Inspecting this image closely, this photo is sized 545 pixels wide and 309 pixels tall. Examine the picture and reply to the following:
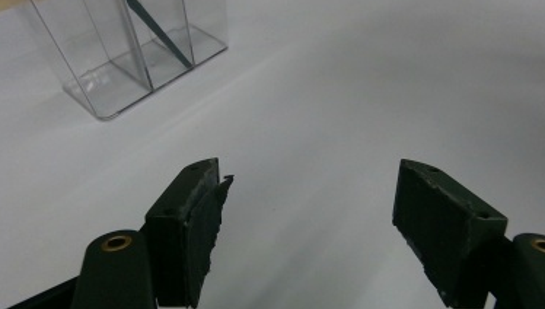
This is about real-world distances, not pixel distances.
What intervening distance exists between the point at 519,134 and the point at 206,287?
25.3cm

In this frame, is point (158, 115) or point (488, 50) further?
point (488, 50)

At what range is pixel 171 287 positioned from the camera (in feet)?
0.233

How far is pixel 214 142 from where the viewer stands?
0.720 ft

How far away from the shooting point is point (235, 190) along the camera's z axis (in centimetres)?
19.7

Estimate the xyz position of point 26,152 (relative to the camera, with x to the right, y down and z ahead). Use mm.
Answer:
(-159, -1, 208)

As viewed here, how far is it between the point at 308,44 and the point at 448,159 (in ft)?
0.524

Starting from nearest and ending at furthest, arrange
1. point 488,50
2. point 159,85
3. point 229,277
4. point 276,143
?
point 229,277 < point 276,143 < point 159,85 < point 488,50

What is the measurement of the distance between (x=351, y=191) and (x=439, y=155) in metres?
0.076

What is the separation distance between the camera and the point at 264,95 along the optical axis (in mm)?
251

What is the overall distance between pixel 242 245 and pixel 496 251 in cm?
13.0

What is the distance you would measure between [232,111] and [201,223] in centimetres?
16.7

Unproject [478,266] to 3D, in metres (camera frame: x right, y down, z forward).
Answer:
(0.046, 0.025, 0.068)

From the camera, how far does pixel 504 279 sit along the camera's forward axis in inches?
2.44

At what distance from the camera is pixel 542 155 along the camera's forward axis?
227 millimetres

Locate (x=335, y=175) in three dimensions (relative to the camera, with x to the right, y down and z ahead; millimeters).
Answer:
(42, 14, 207)

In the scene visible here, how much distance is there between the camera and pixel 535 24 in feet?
1.125

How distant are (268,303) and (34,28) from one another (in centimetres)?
20.4

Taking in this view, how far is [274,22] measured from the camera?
31.6cm

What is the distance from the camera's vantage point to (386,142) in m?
0.227

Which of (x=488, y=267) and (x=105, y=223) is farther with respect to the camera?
(x=105, y=223)

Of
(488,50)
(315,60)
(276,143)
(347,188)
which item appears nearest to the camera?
(347,188)

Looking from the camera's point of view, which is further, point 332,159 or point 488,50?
point 488,50
